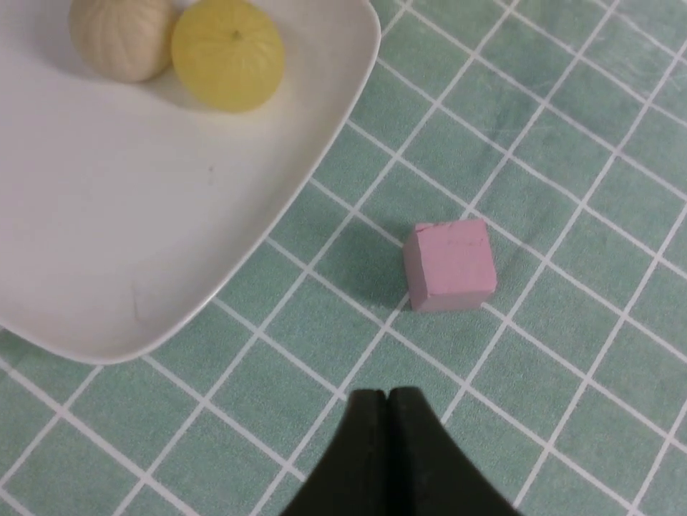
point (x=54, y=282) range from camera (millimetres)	308
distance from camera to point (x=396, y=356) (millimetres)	319
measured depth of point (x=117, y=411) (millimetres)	300
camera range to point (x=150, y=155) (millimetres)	334
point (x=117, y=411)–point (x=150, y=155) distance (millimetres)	127
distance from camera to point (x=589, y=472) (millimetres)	309
